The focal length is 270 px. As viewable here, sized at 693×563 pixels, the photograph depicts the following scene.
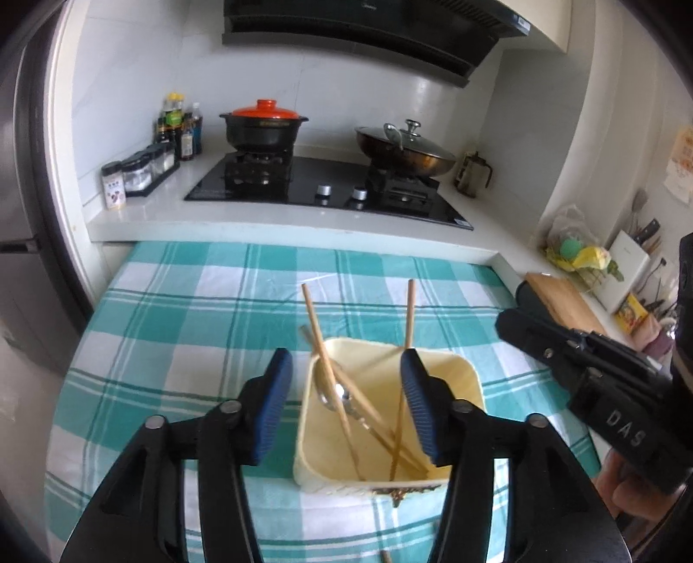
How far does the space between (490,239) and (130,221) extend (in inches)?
35.72

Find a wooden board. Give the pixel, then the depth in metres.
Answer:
(568,298), 0.485 metres

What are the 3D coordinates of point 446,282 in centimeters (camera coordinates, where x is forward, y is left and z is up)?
(55.5, -22.3, 1.0)

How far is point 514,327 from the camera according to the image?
0.401 ft

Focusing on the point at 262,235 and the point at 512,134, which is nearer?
the point at 262,235

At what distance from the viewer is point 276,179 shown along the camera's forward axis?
2.172 ft

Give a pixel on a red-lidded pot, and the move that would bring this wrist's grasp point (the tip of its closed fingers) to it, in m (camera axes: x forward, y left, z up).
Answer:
(264, 125), offset (0.427, 0.198, 0.436)

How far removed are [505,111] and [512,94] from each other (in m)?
0.09

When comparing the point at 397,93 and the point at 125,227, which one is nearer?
the point at 125,227

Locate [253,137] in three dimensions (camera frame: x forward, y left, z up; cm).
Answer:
(58.2, 23.2, 38.2)

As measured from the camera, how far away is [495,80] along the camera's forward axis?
750 mm

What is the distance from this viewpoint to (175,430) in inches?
2.71

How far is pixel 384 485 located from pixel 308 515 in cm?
13.0

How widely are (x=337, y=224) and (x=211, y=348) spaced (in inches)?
13.50

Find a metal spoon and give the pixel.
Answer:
[329,392]

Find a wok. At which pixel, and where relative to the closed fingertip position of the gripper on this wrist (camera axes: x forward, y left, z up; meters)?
[403, 149], offset (0.464, -0.148, 0.376)

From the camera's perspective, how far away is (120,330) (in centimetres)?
30.3

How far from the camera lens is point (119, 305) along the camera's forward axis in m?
0.34

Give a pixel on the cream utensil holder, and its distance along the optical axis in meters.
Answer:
(469,381), 0.231 meters

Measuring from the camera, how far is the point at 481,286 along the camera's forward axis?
57.4cm

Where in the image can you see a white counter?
(277, 225)

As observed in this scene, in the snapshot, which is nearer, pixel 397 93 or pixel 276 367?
pixel 276 367

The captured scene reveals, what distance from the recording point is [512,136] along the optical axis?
74.5cm
